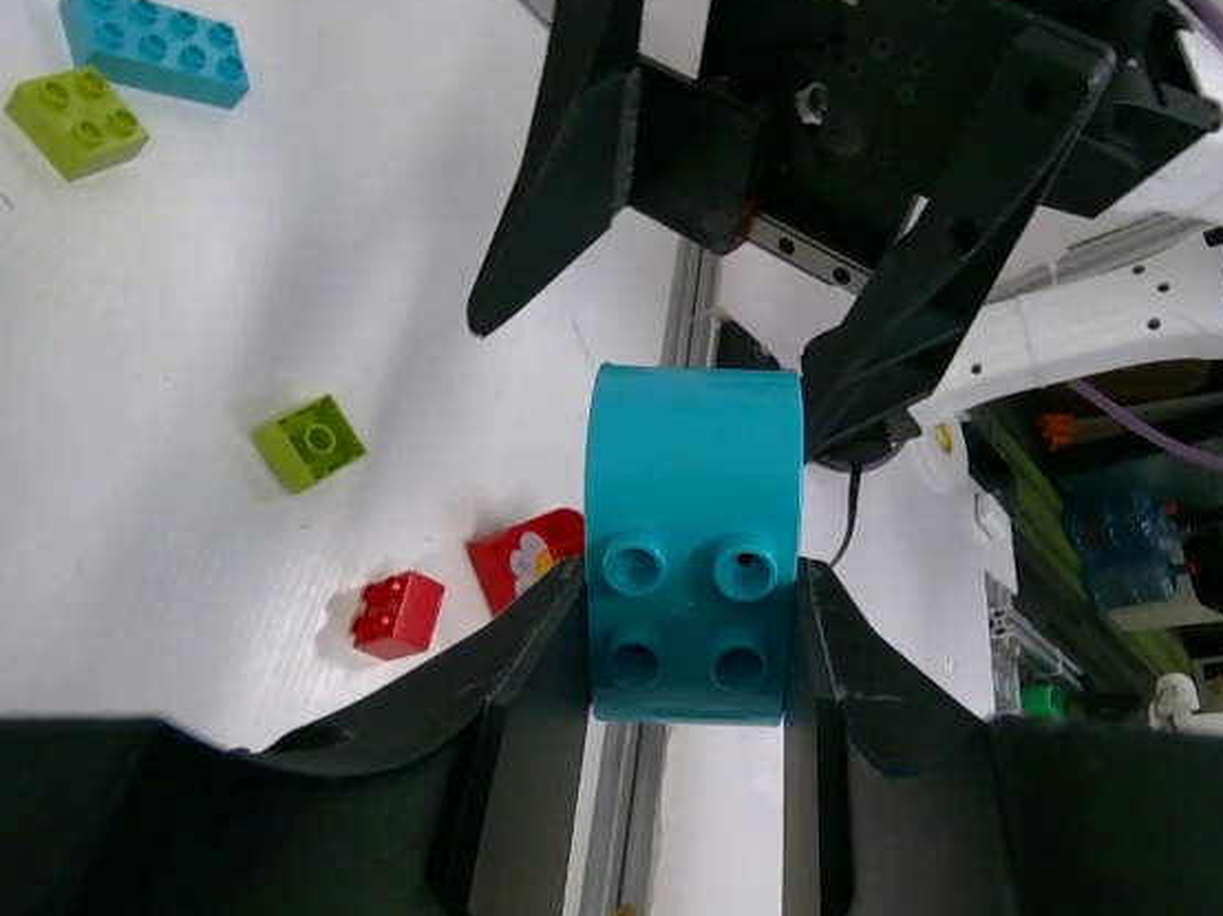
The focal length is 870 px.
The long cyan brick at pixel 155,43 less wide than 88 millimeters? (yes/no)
yes
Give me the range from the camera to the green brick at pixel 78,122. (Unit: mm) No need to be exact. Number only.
327
